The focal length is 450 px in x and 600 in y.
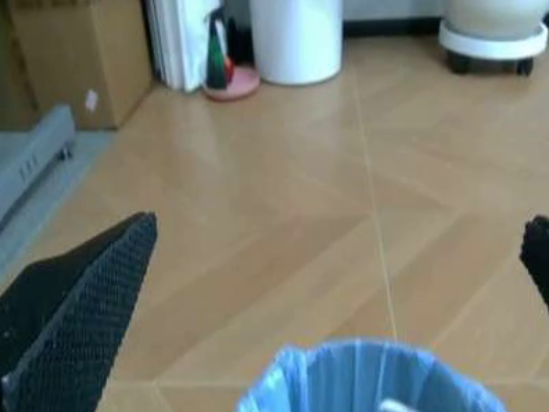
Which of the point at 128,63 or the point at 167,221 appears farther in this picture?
the point at 128,63

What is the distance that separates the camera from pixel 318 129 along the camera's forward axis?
141.6cm

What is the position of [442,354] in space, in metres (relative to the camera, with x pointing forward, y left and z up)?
(0.735, -0.284, -0.187)

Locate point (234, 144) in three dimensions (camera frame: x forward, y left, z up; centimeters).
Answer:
(137.8, 11.6, 13.7)

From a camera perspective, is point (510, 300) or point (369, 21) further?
point (369, 21)

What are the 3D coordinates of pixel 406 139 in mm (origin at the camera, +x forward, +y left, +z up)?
(1325, -397, 148)

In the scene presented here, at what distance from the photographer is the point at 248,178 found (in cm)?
122.5

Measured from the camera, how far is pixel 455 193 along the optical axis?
1.089m

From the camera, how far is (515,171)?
1142mm

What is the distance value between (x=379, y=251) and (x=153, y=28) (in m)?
1.196

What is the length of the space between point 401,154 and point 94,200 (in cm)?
83.4

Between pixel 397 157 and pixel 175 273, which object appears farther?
pixel 397 157

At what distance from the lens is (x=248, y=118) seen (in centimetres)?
152.7

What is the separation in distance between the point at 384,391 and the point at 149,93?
1.519 metres

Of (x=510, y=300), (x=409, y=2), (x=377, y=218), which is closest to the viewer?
(x=510, y=300)

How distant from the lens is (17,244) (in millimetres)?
1072

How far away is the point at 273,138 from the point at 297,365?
998 mm

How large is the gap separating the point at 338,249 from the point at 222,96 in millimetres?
832

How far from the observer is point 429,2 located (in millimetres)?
2088

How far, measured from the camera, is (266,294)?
0.882 m

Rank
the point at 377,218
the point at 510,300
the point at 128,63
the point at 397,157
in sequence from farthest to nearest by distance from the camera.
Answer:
the point at 128,63 → the point at 397,157 → the point at 377,218 → the point at 510,300

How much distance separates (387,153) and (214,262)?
0.574 m

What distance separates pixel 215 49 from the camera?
1631 mm
